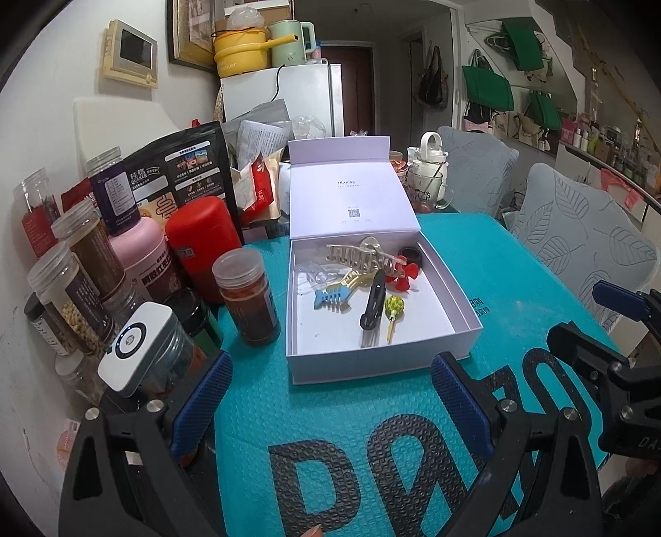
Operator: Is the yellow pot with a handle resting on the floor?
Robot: No, the yellow pot is not on the floor.
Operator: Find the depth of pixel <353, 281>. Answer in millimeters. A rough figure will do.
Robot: 376
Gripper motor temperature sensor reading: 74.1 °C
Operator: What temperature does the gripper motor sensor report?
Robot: The gripper motor sensor reports a temperature of 74.1 °C.
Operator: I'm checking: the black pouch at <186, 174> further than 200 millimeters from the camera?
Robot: Yep.
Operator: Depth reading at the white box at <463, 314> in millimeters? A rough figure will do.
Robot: 289
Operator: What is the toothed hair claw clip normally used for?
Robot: It is normally used to gather hair and hold it in place.
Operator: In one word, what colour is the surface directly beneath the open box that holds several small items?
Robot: Turquoise
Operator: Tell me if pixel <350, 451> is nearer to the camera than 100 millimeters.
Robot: Nope.
